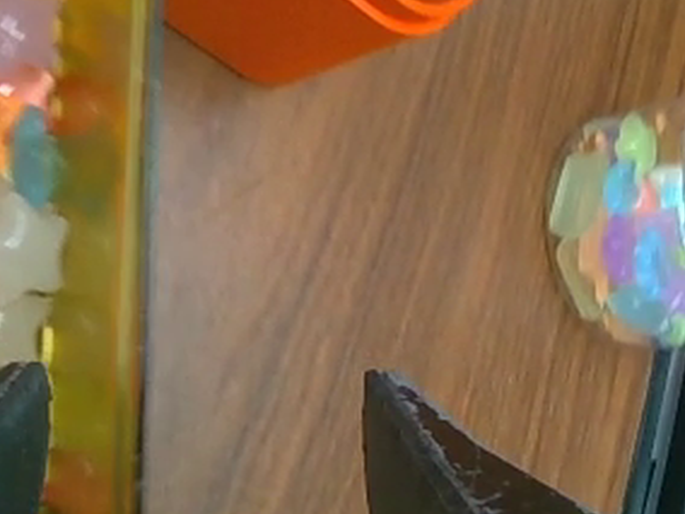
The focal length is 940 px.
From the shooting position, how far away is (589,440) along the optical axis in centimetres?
32.0

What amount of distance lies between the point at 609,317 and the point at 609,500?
63mm

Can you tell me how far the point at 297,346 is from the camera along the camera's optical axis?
0.244 meters

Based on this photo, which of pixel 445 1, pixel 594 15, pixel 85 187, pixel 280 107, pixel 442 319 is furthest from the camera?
pixel 594 15

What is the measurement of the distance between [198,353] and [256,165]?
0.051 m

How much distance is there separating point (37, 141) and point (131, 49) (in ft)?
0.108

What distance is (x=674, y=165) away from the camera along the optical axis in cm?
28.9

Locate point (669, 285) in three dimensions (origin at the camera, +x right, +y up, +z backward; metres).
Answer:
(0.098, -0.009, -0.294)

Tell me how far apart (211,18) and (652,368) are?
214mm

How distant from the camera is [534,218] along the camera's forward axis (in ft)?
1.020

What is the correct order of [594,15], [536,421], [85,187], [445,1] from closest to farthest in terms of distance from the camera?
1. [85,187]
2. [445,1]
3. [536,421]
4. [594,15]

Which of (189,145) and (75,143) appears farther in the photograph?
(189,145)

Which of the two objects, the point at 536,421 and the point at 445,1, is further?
the point at 536,421

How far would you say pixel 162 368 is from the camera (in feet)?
0.714

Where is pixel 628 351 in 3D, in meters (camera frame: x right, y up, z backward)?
(0.099, -0.033, -0.338)

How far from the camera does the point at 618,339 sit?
1.054 ft

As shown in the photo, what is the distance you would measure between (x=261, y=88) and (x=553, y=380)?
0.139 m

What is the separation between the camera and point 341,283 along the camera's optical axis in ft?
0.838

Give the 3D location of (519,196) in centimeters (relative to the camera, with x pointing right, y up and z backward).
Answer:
(5.6, 1.9, -30.7)

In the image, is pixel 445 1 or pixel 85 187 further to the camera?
pixel 445 1

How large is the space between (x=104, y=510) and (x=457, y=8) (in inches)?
5.00

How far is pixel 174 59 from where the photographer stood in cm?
22.7

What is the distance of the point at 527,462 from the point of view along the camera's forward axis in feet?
0.979
